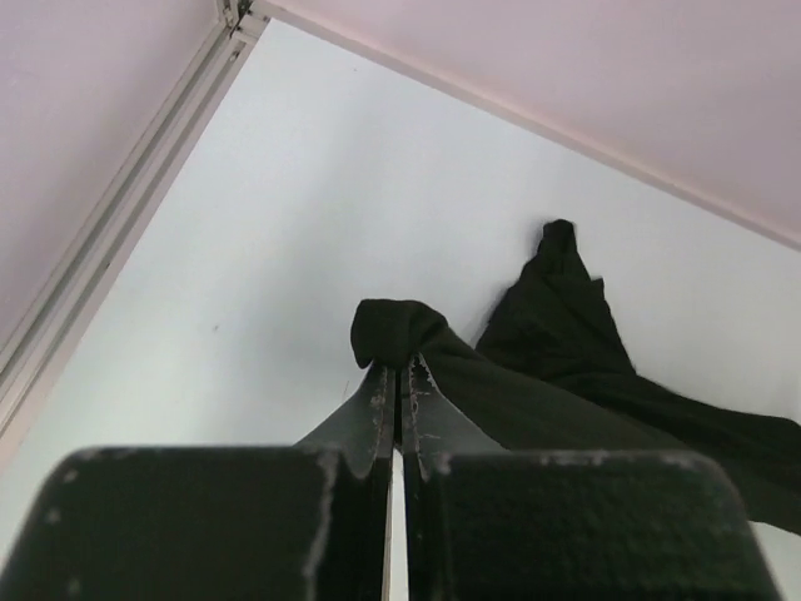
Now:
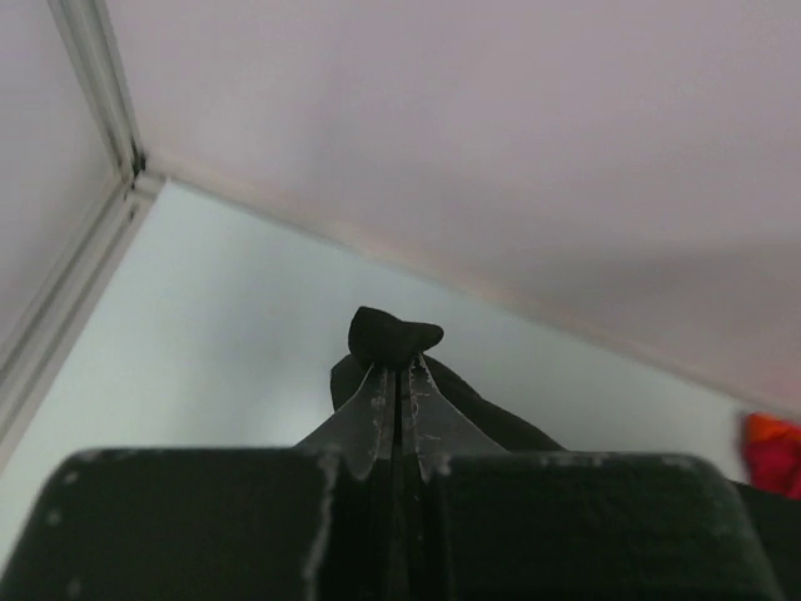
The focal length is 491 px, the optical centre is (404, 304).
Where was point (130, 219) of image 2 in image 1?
[234, 60]
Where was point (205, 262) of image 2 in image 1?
[309, 97]
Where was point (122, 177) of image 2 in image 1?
[226, 23]
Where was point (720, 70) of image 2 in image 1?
out of view
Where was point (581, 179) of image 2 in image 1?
out of view
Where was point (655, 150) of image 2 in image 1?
out of view
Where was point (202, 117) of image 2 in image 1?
out of view
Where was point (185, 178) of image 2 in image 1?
[289, 19]
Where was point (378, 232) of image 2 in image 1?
[485, 76]
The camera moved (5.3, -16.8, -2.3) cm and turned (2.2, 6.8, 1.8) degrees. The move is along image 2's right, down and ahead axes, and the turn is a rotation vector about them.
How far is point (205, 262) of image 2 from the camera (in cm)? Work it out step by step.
Same point in image 1: (309, 97)
Lens distortion: small
With the camera's turn undone = (309, 97) rotated by (-2.2, -6.8, -1.8) degrees = (242, 117)
Shift in y = 117 - 262 = -145 px
Pixels from centre = 117 - 304 = -187 px
Depth = (focal length * move down - pixels from centre * move ahead) / shift = (491 * (-16.8) - (-187) * (-2.3)) / (-145) = (-8248.8 - 430.1) / (-145) = -8678.9 / (-145) = 59.9 cm
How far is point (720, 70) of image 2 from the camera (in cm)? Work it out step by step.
Same point in image 1: out of view, so can't triangulate
Depth ~ 34.6 cm
